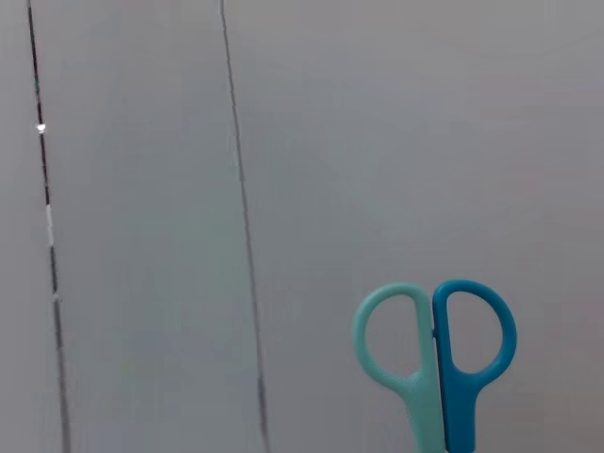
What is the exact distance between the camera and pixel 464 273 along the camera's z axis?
39.0 cm

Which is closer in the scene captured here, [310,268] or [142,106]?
[310,268]

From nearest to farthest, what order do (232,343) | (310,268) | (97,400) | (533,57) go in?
(533,57) → (310,268) → (232,343) → (97,400)

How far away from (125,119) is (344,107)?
31.5 cm

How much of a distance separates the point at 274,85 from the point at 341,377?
25.3 cm

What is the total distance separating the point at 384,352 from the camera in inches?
17.31

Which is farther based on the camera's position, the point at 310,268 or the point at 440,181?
the point at 310,268

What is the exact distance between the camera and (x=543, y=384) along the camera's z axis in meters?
0.359

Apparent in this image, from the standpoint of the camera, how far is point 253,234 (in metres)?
0.530

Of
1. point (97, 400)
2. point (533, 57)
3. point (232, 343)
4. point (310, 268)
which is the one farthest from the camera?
point (97, 400)

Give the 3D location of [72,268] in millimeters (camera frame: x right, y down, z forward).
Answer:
(-317, 55, 774)

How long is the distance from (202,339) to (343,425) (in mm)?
191

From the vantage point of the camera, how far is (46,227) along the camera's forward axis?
78.8cm

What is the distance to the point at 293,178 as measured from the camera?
49.1 centimetres

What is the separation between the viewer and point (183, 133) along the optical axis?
58.6cm

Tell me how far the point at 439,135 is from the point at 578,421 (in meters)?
0.200

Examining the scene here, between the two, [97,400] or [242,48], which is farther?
[97,400]

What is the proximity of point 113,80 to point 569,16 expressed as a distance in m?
0.501

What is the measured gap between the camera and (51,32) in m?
0.754

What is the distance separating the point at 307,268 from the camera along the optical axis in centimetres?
48.8

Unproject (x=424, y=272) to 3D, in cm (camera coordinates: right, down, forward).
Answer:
(8.3, 3.2, 41.1)

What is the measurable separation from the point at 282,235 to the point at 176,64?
8.60 inches

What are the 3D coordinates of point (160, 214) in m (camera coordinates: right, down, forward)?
(-0.161, -0.014, 0.626)
